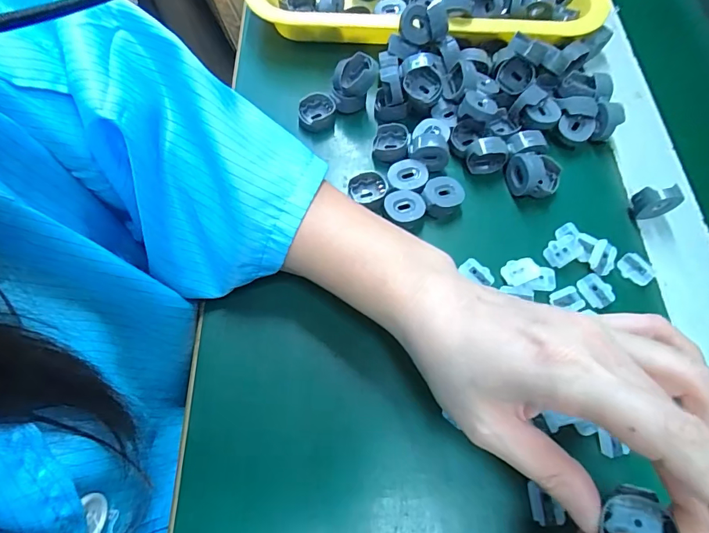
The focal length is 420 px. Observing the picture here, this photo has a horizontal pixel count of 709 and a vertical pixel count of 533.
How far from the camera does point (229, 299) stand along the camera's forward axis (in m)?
0.269

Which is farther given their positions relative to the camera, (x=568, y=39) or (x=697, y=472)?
(x=568, y=39)

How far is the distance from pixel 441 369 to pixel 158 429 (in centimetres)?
17.8

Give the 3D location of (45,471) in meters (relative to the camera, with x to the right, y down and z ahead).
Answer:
(-0.119, 0.079, 0.164)

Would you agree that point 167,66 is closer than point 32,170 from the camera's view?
No

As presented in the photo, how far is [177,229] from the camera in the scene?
24.5cm

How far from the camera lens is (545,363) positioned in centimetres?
15.3

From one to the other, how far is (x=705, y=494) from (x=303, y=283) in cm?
20.6

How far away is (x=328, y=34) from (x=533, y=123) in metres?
0.183

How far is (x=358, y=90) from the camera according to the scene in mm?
322

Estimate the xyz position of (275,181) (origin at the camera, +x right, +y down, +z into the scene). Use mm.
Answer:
(-42, -45, 223)

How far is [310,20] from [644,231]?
0.295 m

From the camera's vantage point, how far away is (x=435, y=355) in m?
0.186

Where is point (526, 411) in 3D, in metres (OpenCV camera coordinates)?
(0.070, 0.059, 0.172)

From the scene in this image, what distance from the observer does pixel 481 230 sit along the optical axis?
1.012 ft

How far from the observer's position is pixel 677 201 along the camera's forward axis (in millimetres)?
284

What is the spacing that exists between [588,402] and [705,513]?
57mm

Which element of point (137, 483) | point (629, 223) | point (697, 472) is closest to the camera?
point (697, 472)

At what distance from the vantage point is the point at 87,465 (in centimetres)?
17.9

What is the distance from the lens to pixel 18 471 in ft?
0.512

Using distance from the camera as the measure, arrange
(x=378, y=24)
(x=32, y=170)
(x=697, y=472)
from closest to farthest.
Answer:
(x=697, y=472), (x=32, y=170), (x=378, y=24)

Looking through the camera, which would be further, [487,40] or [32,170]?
[487,40]
